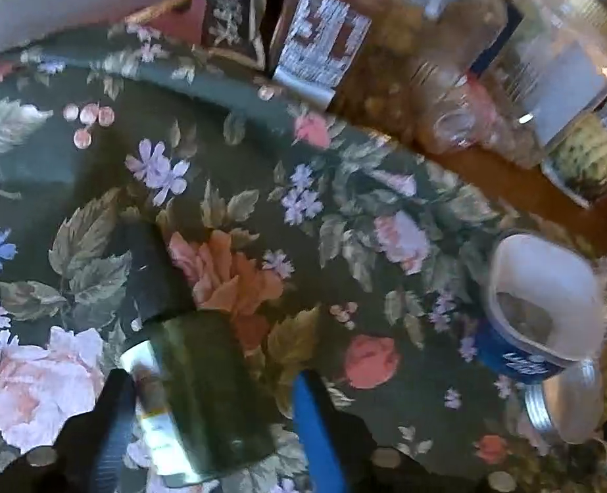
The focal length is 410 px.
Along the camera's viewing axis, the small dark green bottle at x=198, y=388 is 4.5 in out.
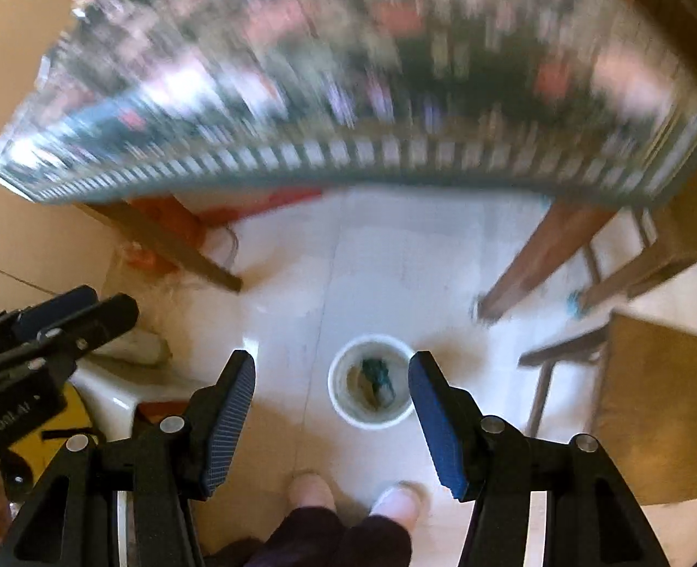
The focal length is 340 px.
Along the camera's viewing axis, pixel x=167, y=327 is 36.9 in out.
